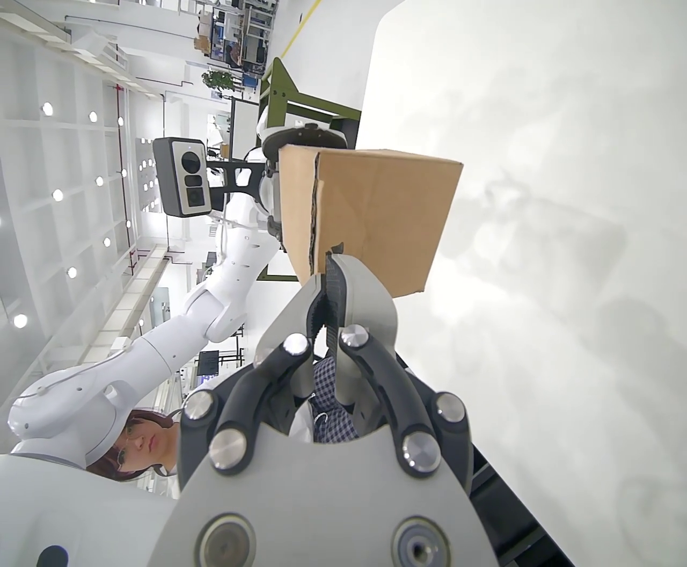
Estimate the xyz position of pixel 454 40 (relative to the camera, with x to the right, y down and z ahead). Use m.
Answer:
(0.165, -0.315, 0.322)

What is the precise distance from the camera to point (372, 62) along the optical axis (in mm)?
507

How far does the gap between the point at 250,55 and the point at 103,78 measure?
323.6 cm

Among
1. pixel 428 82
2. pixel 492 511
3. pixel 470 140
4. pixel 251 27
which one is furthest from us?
pixel 251 27

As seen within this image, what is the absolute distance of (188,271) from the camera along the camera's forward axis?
5.484 m

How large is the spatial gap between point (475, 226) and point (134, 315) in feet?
20.382

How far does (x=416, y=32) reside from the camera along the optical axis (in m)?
0.385

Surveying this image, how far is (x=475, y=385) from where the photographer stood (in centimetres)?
31.8

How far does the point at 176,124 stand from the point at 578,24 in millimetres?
6462

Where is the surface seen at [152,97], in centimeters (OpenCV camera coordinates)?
(-362.3, -349.4, 489.1)

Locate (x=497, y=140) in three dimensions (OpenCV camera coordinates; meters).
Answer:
(0.189, -0.151, 0.281)

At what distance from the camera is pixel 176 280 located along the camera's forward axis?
542.8 cm

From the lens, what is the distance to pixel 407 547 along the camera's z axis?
41 millimetres

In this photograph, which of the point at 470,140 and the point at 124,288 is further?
the point at 124,288

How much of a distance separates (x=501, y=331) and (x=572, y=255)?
0.110m

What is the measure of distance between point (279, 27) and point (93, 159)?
406.9 cm

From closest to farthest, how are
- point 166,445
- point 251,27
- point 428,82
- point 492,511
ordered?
1. point 428,82
2. point 492,511
3. point 166,445
4. point 251,27

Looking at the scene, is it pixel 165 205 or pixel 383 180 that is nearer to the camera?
pixel 383 180

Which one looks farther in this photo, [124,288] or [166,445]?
[124,288]

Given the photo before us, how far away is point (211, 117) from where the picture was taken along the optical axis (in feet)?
16.271

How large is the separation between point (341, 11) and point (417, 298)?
96.45 inches

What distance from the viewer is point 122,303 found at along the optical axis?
505.0 centimetres

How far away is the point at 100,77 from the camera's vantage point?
4284mm
